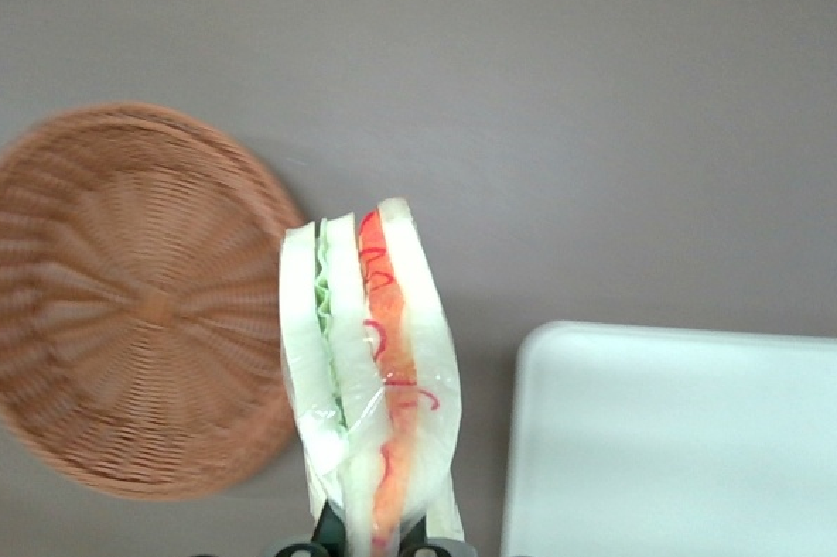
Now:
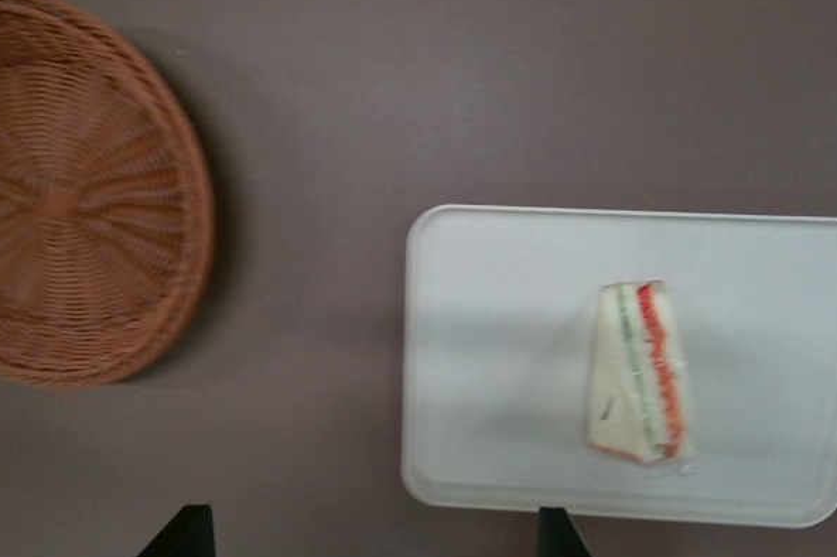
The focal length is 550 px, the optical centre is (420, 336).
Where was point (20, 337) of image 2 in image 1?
[103, 441]
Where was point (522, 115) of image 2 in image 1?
[643, 234]
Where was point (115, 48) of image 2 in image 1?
[241, 163]
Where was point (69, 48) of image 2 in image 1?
[189, 159]
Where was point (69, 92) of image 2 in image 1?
[180, 198]
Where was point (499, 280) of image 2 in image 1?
[612, 400]
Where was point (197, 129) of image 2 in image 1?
hidden
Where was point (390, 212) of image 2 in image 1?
[500, 326]
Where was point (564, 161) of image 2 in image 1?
[686, 282]
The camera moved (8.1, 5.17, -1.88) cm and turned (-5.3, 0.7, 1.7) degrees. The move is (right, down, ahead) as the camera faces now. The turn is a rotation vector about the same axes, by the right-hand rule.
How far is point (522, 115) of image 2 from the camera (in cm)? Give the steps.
In image 1: (643, 234)
Lens distortion: small
With the camera's turn undone = (643, 234) rotated by (5.3, -0.7, -1.7) degrees = (636, 174)
Shift in x = 636 - 522 = 114 px
Pixels from centre = 636 - 420 = 216 px
Depth = (focal length × move right - pixels from centre × move ahead) / shift = (550 × 8.1 - 216 × (-1.88)) / 114 = (4455 - (-406.08)) / 114 = 4861.08 / 114 = 42.6 cm
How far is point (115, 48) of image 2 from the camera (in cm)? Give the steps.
In image 1: (241, 163)
Lens distortion: small
With the camera's turn undone = (241, 163) rotated by (5.3, -0.7, -1.7) degrees = (221, 110)
Shift in x = 221 - 115 = 106 px
Pixels from centre = 221 - 420 = -199 px
Depth = (focal length × move right - pixels from centre × move ahead) / shift = (550 × 8.1 - (-199) × (-1.88)) / 106 = (4455 - 374.12) / 106 = 4080.88 / 106 = 38.5 cm
